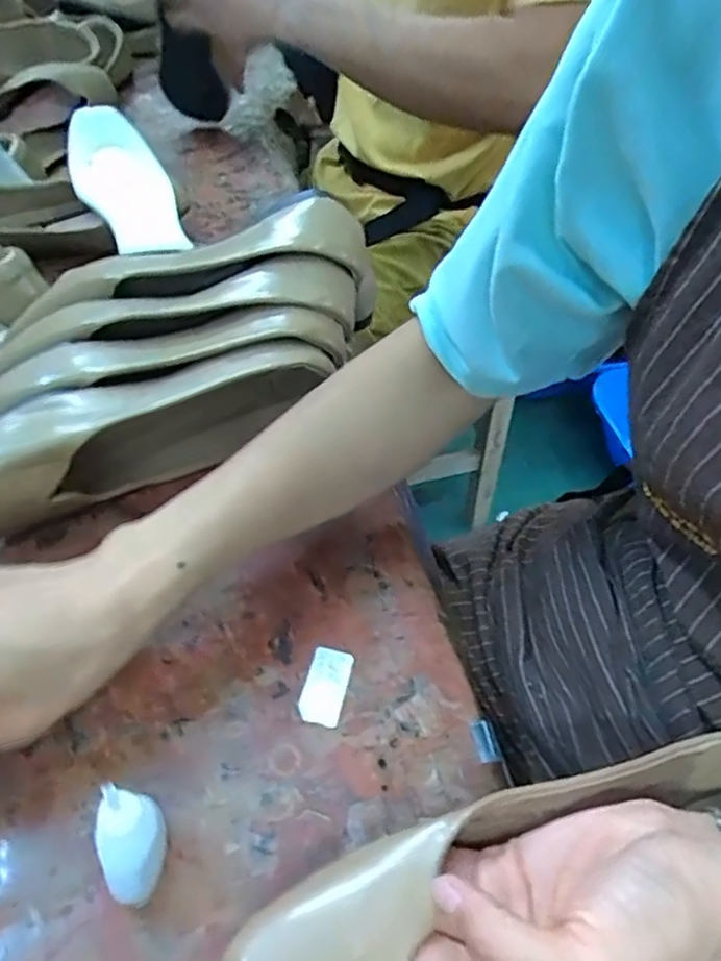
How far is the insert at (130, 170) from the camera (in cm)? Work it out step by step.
Opposite edges: (80, 108), (176, 251)
Real size ≈ 17.8 cm
Apparent size = √((176 - 80)² + (251 - 108)²) = 172 px
Focal length ≈ 650 px
Distance = focal length × real size / apparent size = 650 × 17.8 / 172 = 67.3 cm
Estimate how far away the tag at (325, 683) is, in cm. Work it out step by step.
Opposite edges: (335, 649), (315, 724)
Real size ≈ 4.0 cm
Apparent size = √((335 - 315)² + (724 - 649)²) = 78 px
Distance = focal length × real size / apparent size = 650 × 4.0 / 78 = 33.3 cm
